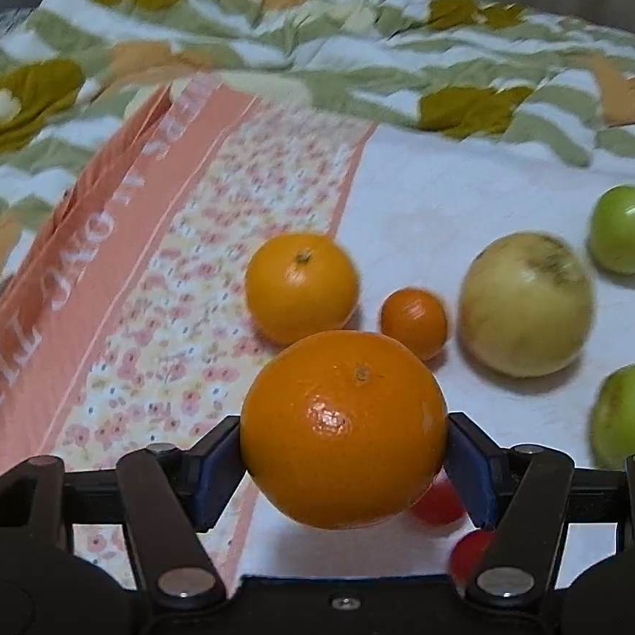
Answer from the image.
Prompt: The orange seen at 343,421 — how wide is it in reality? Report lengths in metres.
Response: 0.053

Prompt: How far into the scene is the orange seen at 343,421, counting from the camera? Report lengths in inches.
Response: 4.9

